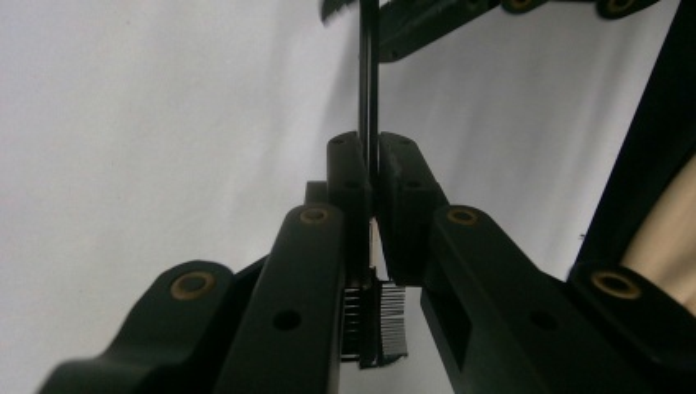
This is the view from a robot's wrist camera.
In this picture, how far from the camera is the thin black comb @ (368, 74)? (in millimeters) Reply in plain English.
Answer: It's roughly 105 millimeters from the lens.
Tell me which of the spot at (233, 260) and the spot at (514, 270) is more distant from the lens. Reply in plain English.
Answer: The spot at (233, 260), it's more distant.
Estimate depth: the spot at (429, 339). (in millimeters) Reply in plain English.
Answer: 180 millimeters, roughly.
